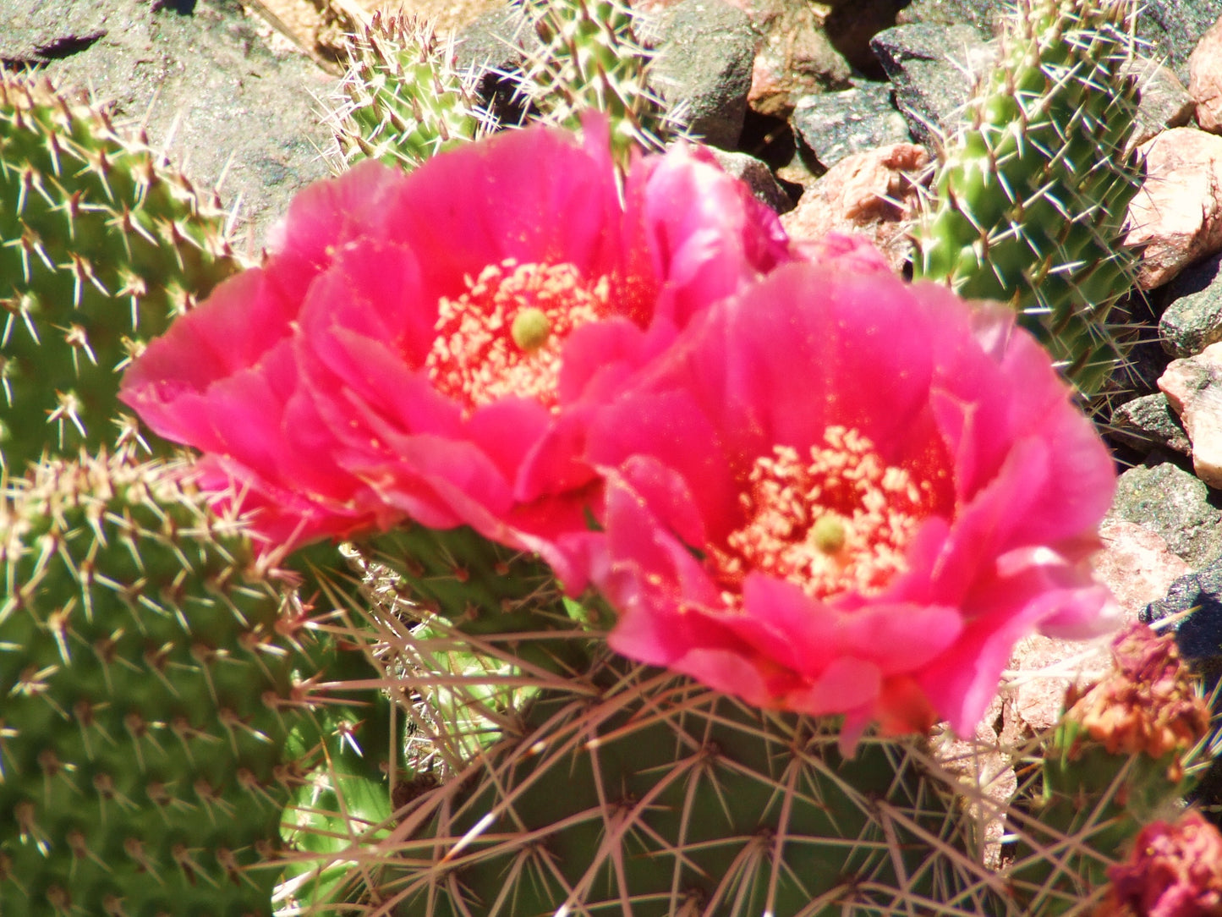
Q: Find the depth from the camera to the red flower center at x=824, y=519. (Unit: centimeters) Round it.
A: 23 cm, roughly.
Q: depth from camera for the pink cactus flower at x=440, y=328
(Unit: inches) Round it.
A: It's roughly 9 in from the lens.
